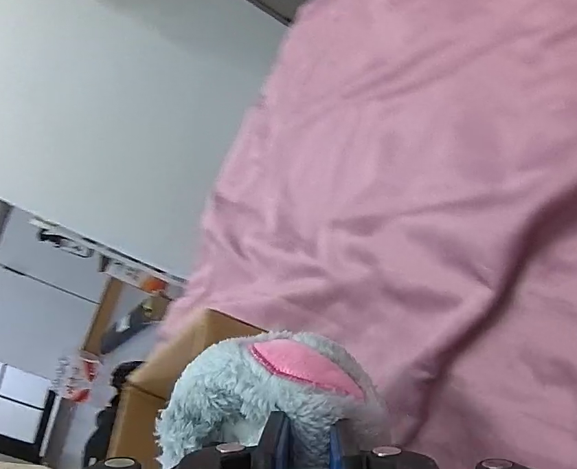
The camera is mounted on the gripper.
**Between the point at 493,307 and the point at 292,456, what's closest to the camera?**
The point at 292,456.

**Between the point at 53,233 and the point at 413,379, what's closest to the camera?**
The point at 413,379.

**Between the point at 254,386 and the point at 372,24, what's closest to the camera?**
The point at 254,386.

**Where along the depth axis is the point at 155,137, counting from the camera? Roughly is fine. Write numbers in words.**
One hundred fifty-two centimetres.

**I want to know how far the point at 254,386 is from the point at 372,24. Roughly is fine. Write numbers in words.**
Forty-four centimetres.

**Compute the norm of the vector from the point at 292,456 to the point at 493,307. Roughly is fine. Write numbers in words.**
Fifteen centimetres.

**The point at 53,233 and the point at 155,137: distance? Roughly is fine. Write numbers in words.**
Fifty-two centimetres.

